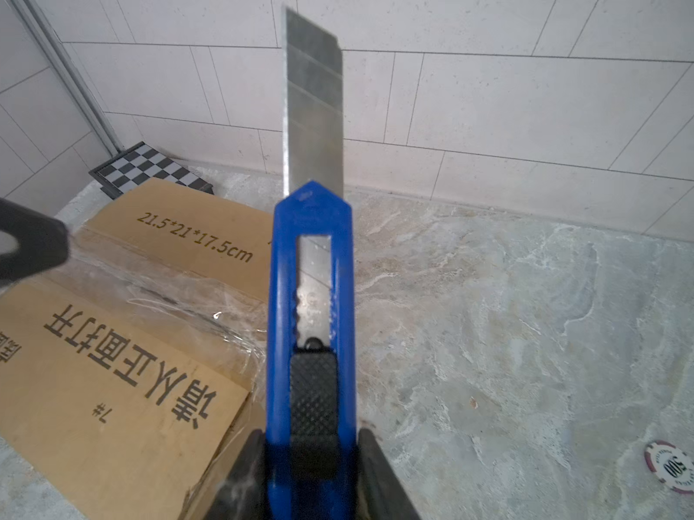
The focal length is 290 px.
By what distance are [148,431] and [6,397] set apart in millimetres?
101

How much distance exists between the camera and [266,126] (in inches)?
21.45

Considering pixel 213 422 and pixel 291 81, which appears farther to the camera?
pixel 213 422

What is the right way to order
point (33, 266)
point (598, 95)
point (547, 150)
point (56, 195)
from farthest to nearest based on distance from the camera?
point (56, 195)
point (547, 150)
point (598, 95)
point (33, 266)

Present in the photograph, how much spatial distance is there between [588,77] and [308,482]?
51.0 centimetres

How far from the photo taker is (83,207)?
0.520 m

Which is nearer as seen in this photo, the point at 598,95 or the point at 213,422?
the point at 213,422

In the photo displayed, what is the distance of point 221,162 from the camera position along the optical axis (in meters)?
0.629

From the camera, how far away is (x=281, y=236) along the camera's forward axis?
0.083 metres

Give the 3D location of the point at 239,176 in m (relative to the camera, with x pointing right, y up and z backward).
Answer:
(-0.223, 0.157, -0.579)

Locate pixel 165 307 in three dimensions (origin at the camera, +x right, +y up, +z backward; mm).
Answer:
(-122, -30, -179)

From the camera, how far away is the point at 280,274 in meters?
0.079

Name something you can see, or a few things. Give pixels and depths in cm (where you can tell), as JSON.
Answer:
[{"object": "small round poker chip", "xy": [672, 468]}, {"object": "blue utility knife", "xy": [312, 270], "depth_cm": 8.3}]

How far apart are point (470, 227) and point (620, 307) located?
0.198m

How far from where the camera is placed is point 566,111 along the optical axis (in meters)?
0.435

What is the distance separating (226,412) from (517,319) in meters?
0.381

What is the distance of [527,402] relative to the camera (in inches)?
13.52

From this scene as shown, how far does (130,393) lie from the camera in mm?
148
